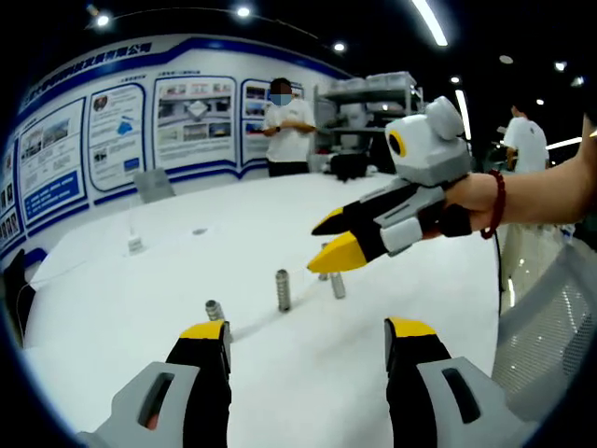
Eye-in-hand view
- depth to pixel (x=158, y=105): 50 in
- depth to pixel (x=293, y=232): 18 in
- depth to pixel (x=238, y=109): 75 in
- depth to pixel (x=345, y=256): 6 in
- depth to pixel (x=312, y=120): 66 in
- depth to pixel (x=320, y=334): 8 in
